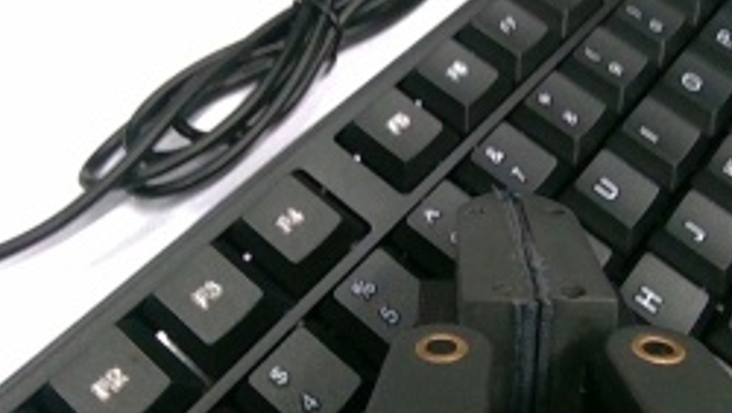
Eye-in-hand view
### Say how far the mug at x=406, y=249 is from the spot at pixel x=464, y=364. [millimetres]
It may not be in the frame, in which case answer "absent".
absent

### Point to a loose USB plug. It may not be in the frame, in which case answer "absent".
absent

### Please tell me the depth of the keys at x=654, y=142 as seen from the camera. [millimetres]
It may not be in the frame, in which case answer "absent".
Approx. 127 millimetres.

